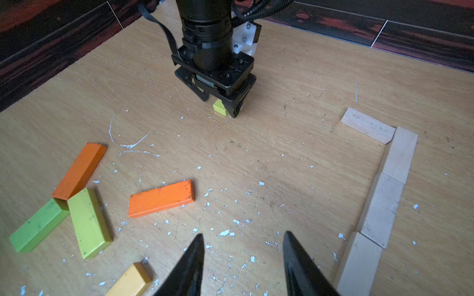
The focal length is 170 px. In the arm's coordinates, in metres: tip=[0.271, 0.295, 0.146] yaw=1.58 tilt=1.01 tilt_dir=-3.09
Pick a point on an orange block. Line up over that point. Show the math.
Orange block: at (161, 199)
Where the gripper would land: (246, 248)
Error right in the picture ≈ -0.120 m
Error up in the picture ≈ 0.055 m
Picture right, in the arm's axes = (cos(yaw), sin(yaw)) = (cos(1.58), sin(1.58)) = (-0.009, 1.000)
Picture up, in the arm's axes = (-sin(yaw), cos(yaw)) = (-1.000, -0.009)
Move = error right × picture right + error up × picture up = -0.120 × (-0.009, 1.000) + 0.055 × (-1.000, -0.009) = (-0.054, -0.120) m
Goal = tip + move = (0.271, 0.295) + (-0.054, -0.120) = (0.217, 0.175) m
Length of the move = √((-0.054)² + (-0.120)²) = 0.132 m
Lined up already (within 0.02 m)? 0.132 ≥ 0.02, so no
